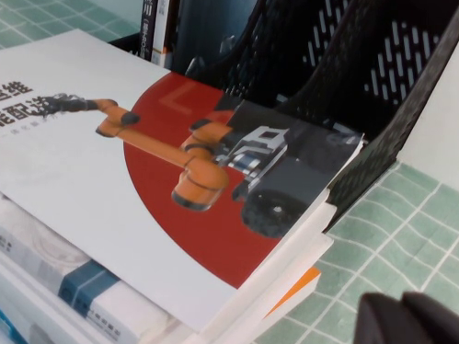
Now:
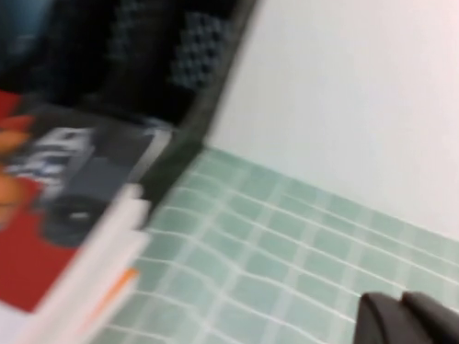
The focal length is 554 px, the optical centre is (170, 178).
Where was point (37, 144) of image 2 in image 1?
[240, 139]
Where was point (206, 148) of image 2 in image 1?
[395, 162]
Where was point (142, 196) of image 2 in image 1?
[330, 201]
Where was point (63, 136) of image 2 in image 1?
[263, 134]
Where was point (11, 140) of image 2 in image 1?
[216, 131]
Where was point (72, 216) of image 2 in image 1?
[271, 209]
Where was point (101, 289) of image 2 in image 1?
[288, 281]
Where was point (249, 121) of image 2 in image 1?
[448, 140]
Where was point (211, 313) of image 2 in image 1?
hidden
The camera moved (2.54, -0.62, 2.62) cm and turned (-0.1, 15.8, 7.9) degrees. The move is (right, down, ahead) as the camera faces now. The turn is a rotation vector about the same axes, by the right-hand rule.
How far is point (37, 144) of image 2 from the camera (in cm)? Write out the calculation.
In image 1: (240, 139)
Lens distortion: small
With the camera's turn undone = (240, 139) rotated by (0.1, -15.8, -7.9) degrees = (81, 139)
Shift in x = 81 - 37 = 44 px
Pixels from centre = 81 - 170 = -89 px
Depth = (focal length * move right - pixels from centre * move ahead) / shift = (554 * 2.54 - (-89) * 2.62) / 44 = (1407.16 - (-233.18)) / 44 = 1640.34 / 44 = 37.3 cm
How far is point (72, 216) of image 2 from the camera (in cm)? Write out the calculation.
In image 1: (271, 209)
Lens distortion: small
With the camera's turn undone = (271, 209) rotated by (0.1, -15.8, -7.9) degrees = (121, 204)
Shift in x = 121 - 72 = 49 px
Pixels from centre = 121 - 170 = -49 px
Depth = (focal length * move right - pixels from centre * move ahead) / shift = (554 * 2.54 - (-49) * 2.62) / 49 = (1407.16 - (-128.38)) / 49 = 1535.54 / 49 = 31.3 cm
